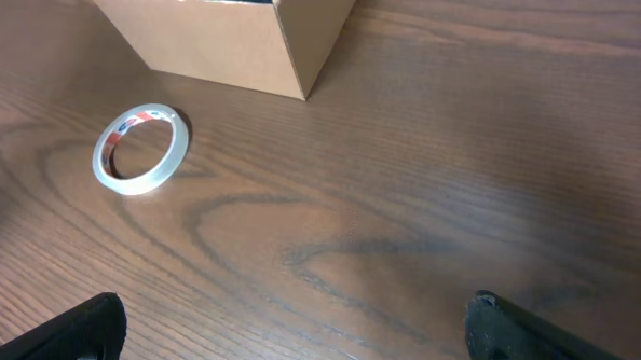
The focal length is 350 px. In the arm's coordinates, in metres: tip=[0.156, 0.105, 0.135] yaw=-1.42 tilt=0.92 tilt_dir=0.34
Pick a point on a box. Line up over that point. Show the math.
Box: at (256, 43)
Spot straight below the gripper: (348, 348)
Gap right in the image ≈ -0.050 m
Gap up in the image ≈ 0.215 m
Image right, in the arm's axes = (cos(yaw), sin(yaw)) = (cos(-1.42), sin(-1.42)) = (0.150, -0.989)
Image up, in the arm's axes = (-sin(yaw), cos(yaw)) = (0.989, 0.150)
Move = gap right × image right + gap up × image up = -0.050 × (0.150, -0.989) + 0.215 × (0.989, 0.150) = (0.205, 0.082) m
New position = tip + move = (0.156, 0.105) + (0.205, 0.082) = (0.361, 0.187) m
Distance to move = √(0.205² + 0.082²) = 0.221 m
Lined up to begin with (within 0.02 m)? 0.221 ≥ 0.02, so no
